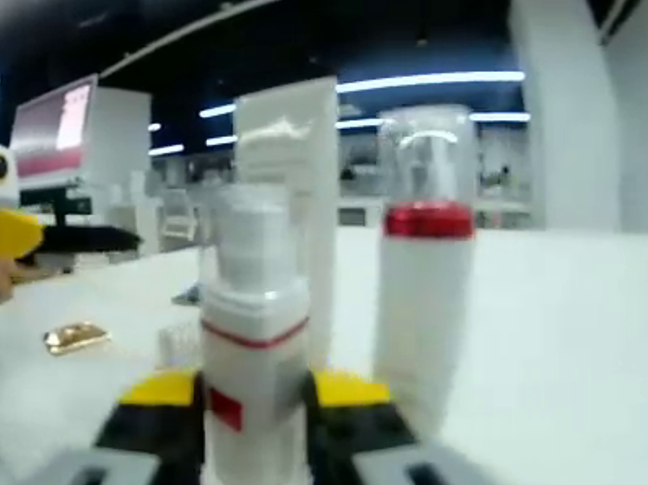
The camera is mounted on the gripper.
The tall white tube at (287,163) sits 14.6 centimeters from the camera.
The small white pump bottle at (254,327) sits 8.7 centimeters from the camera.
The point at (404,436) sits 7.3 centimeters from the camera.
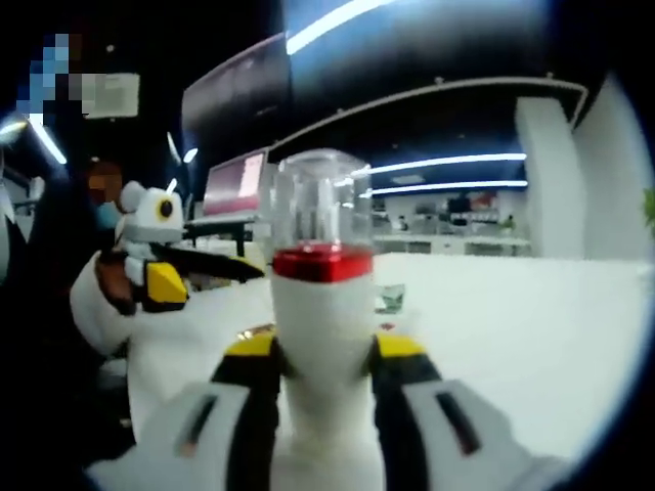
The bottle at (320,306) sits 8.2 centimeters from the camera.
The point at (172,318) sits 28.0 centimeters from the camera.
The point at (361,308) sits 8.9 centimeters from the camera.
